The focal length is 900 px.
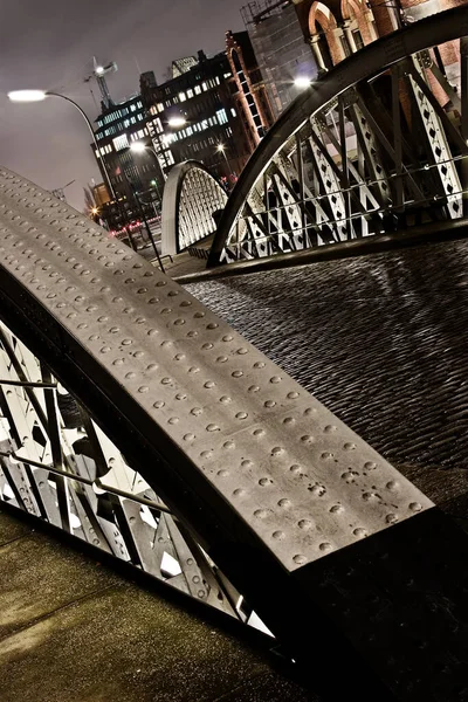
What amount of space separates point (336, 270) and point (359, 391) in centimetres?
653

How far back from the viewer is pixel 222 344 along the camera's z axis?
311 centimetres

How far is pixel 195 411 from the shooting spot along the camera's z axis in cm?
286

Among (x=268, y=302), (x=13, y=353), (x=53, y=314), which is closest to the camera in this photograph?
(x=53, y=314)

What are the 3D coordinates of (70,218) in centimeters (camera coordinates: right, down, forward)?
(-74, -60, 407)

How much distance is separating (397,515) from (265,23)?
253 ft

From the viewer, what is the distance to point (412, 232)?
1379cm

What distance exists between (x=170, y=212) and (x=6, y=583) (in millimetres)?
35840

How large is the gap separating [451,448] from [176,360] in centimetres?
298

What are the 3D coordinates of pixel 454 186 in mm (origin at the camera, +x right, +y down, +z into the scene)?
(4494, -3350, 18375)

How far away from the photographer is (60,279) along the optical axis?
11.8 feet

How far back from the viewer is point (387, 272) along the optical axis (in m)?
12.2

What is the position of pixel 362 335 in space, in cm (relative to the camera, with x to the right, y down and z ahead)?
(133, -16, 934)

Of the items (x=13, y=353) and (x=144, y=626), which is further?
(x=13, y=353)

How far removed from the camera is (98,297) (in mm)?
3436

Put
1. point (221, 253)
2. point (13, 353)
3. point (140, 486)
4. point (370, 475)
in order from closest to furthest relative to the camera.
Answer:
point (370, 475) < point (140, 486) < point (13, 353) < point (221, 253)

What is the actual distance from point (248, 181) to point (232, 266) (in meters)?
3.23

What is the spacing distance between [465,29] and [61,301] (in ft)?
42.0

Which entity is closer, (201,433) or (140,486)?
(201,433)

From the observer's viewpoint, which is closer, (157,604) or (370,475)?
(370,475)

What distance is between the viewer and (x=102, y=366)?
122 inches

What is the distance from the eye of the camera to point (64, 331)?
331cm

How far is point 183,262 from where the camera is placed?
109 ft
